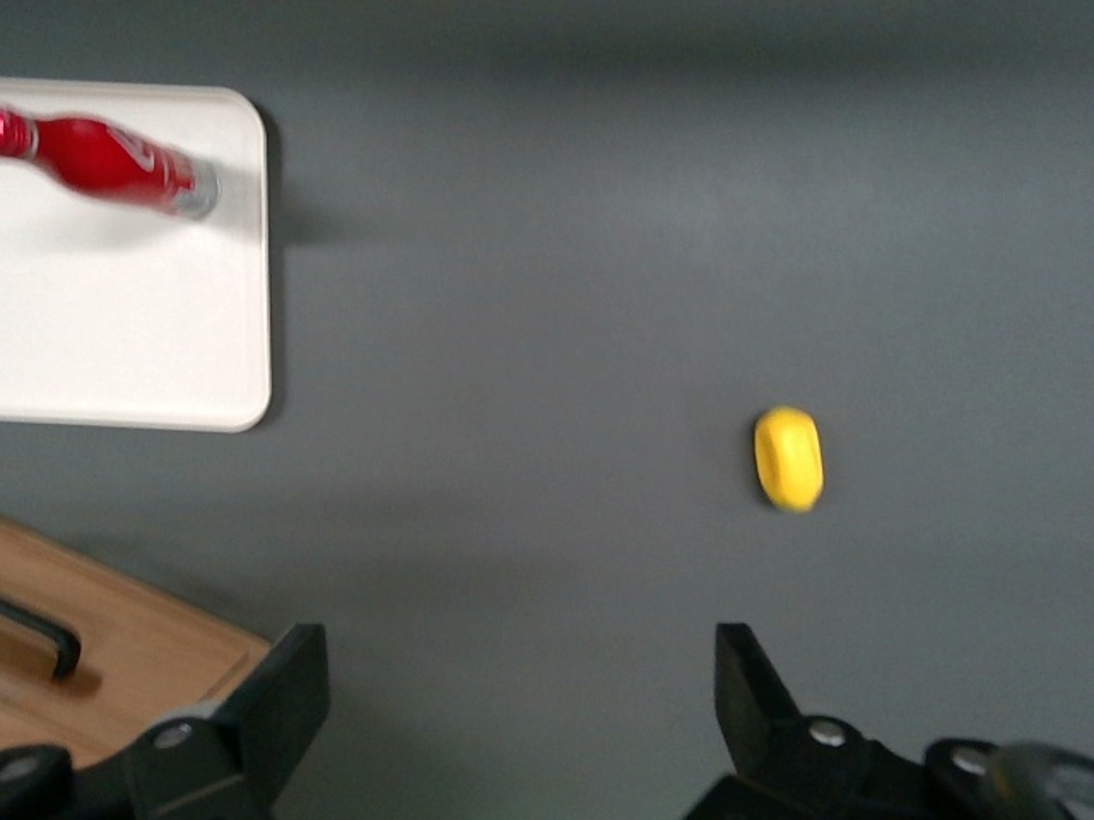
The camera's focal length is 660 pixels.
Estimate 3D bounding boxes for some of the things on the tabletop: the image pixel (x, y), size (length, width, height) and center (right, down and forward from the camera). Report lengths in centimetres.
1. yellow object: [788, 463], [8.4, 4.8, 3.8], [19.1, 3.8, 52.7] cm

